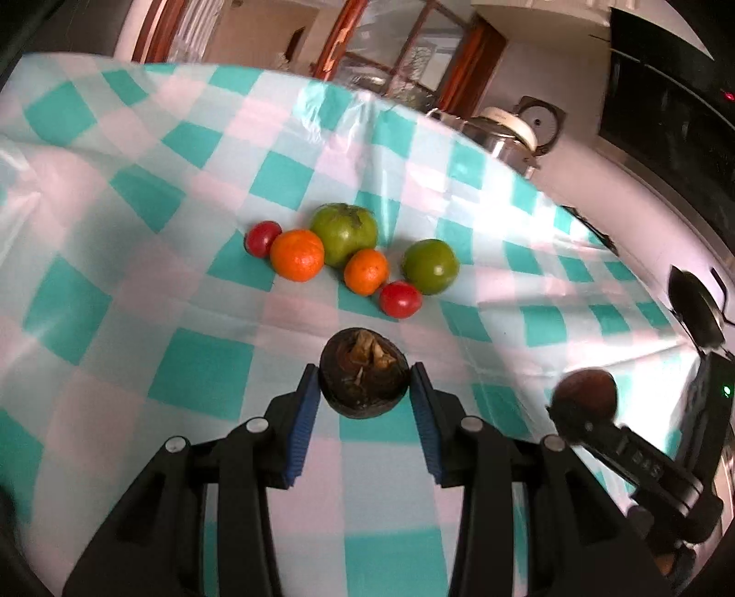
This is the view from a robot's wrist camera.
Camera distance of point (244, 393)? 5.7 in
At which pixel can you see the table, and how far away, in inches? (138, 284), 6.1 in
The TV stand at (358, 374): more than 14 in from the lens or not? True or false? no TV stand in this image
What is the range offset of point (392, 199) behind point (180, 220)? 5.4 in
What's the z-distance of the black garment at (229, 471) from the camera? not in frame
